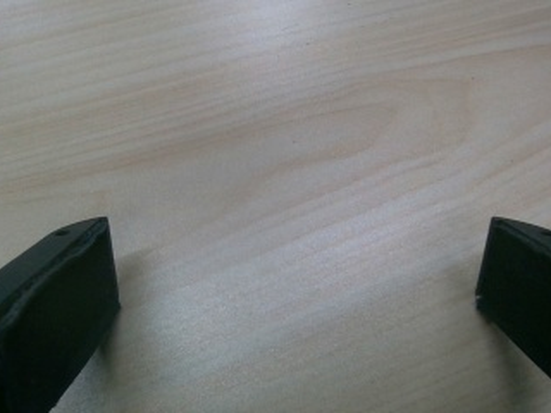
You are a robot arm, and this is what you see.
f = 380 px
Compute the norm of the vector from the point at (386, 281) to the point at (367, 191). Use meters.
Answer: around 0.028 meters
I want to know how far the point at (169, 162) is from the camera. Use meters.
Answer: around 0.118 meters
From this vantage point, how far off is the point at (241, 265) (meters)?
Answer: around 0.103 meters
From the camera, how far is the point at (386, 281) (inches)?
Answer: around 4.1 inches
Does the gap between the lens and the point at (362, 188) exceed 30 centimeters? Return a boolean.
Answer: false
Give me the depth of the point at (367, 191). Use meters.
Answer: around 0.116 meters
